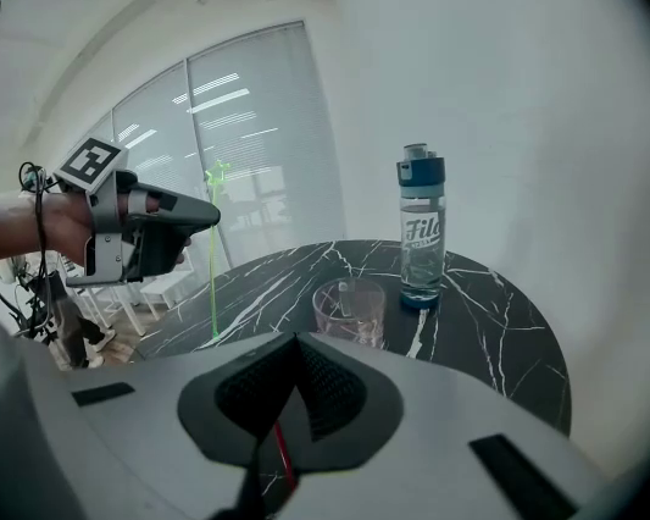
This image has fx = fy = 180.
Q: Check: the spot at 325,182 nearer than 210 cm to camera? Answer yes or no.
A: Yes.
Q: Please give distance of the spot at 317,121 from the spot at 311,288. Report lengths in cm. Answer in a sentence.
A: I'd say 129.9 cm.
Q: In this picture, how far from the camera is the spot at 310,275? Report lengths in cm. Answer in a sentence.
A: It's roughly 48.9 cm from the lens.
